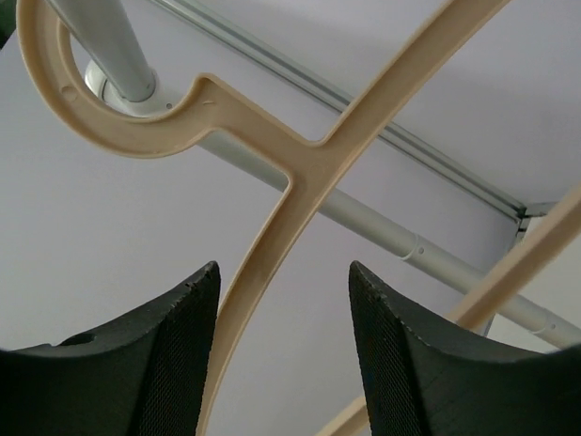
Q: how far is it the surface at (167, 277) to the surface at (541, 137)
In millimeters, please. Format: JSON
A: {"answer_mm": 594}
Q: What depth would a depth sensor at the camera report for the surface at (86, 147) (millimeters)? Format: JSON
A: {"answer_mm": 578}
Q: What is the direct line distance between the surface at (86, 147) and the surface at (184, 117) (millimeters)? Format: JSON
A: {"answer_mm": 532}
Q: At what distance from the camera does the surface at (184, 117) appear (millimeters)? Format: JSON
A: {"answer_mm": 133}
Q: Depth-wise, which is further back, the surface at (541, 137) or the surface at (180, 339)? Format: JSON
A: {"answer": "surface at (541, 137)"}
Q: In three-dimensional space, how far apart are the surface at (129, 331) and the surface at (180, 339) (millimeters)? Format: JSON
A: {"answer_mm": 17}
